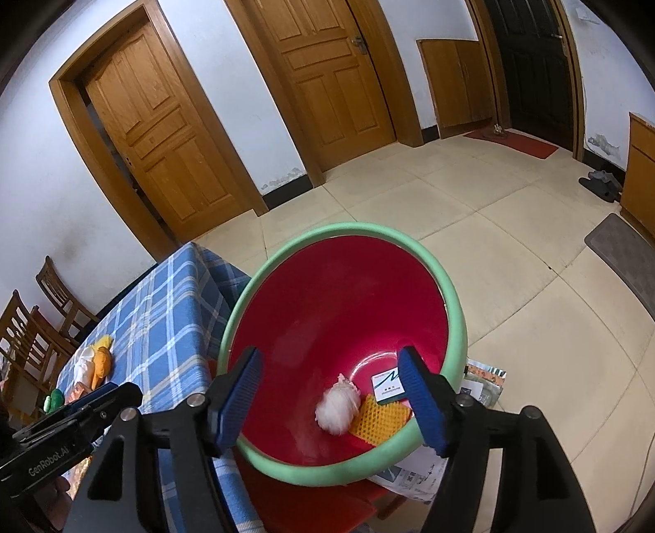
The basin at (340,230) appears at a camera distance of twenty-six centimetres.
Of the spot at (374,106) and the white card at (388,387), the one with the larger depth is the spot at (374,106).
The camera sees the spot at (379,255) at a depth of twenty-six centimetres.
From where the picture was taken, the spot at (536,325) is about fifty-seven centimetres away.
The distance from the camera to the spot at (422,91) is one hundred fifty-two centimetres.
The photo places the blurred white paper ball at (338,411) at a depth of thirty-two centimetres.
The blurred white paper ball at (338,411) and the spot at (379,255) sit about twenty-three centimetres from each other.
